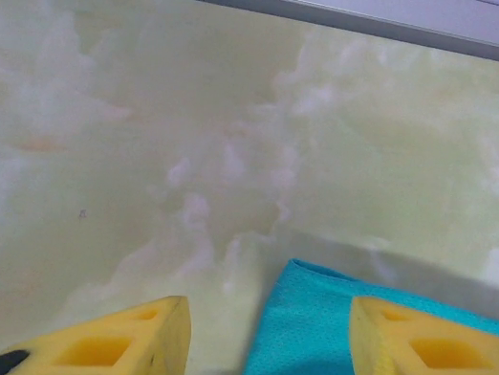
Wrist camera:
Q: Should the gripper go up or down in the onboard camera view so it's aimed squarely at the teal-green t-shirt @ (341, 346)?
[A] up
[B] down
A: [B] down
Q: In order to align with the teal-green t-shirt @ (341, 346), should the arm translate left or right?
[A] right
[B] left
A: [A] right
Q: How far is the teal-green t-shirt @ (341, 346) from me, looking through this camera?
[A] 12.0 cm
[B] 26.3 cm
A: [A] 12.0 cm
